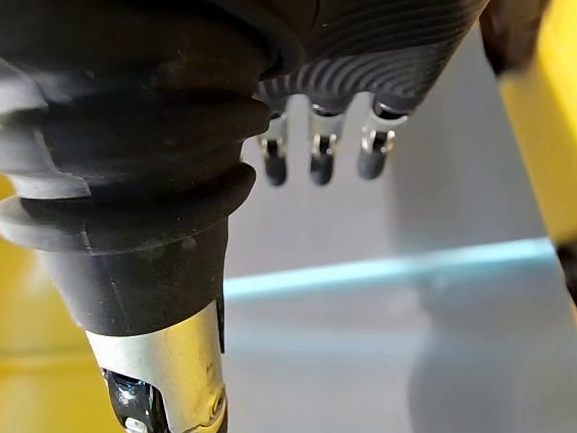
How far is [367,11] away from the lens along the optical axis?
67 mm

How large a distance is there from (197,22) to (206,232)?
0.038 metres

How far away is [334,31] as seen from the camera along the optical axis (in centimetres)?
7.0

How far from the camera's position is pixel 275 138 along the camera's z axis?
0.163 meters

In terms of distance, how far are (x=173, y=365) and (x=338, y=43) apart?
9.0cm

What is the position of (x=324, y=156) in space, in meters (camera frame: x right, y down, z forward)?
(0.022, -0.037, 0.194)

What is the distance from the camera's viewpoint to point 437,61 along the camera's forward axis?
0.298 feet

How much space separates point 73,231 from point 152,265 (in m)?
0.015

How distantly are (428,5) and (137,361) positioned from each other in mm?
108

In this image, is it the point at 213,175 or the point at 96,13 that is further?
the point at 213,175

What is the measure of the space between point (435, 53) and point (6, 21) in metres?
0.092

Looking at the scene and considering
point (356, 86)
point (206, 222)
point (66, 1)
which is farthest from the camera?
point (356, 86)

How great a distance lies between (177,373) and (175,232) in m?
0.044

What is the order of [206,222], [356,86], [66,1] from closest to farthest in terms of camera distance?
[66,1] → [206,222] → [356,86]

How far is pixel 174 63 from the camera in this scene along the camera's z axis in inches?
1.90

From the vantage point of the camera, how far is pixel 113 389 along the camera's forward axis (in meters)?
0.081

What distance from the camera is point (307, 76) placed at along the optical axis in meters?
0.089

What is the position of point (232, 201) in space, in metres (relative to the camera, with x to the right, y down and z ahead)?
(-0.012, -0.003, 0.067)

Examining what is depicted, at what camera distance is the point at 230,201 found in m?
0.066

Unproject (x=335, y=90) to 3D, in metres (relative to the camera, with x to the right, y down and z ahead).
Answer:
(0.015, -0.039, 0.096)

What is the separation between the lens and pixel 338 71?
8.8cm

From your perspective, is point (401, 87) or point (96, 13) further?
point (401, 87)

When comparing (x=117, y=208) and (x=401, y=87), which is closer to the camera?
(x=117, y=208)
